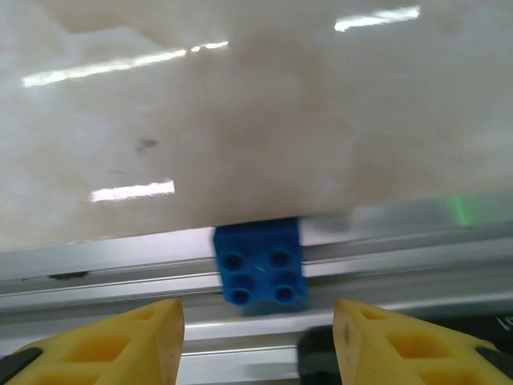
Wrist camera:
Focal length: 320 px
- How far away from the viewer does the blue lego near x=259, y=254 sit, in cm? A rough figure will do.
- 11 cm
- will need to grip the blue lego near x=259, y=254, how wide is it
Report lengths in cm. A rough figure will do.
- 3 cm
